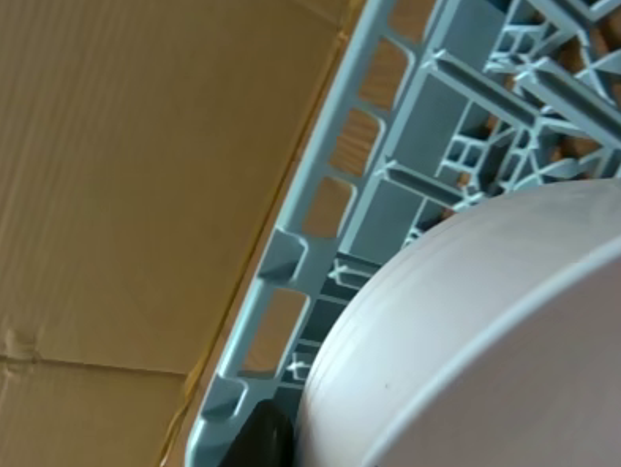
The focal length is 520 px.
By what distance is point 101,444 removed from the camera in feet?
1.692

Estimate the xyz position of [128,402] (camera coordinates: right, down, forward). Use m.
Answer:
(-0.186, 0.173, 0.512)

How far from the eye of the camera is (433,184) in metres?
0.254

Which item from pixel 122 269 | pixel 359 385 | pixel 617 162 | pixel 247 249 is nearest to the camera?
pixel 359 385

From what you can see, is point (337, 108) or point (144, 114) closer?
point (337, 108)

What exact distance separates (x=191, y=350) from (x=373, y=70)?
35.9cm

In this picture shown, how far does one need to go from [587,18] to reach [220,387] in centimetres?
28.0

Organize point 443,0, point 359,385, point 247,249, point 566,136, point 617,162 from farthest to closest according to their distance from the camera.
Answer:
point 247,249
point 443,0
point 566,136
point 617,162
point 359,385

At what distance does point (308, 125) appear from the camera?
1.604 ft

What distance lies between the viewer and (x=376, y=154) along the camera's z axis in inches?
11.55

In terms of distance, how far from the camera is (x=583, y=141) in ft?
0.826

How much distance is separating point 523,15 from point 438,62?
102 millimetres

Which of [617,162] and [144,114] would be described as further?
[144,114]

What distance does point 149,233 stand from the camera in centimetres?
45.7

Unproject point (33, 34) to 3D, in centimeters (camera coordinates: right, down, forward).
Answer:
(-19.9, -14.3, 36.1)

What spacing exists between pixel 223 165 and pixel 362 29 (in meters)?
0.228

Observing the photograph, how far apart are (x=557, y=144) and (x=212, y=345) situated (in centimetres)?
38.9

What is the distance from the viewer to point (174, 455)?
540mm

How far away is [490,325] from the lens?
66mm

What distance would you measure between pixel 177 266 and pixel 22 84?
0.200 meters

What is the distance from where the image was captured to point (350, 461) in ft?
0.212

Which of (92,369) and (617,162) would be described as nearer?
(617,162)

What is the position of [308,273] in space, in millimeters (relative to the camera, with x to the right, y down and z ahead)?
(-1, 23, 299)
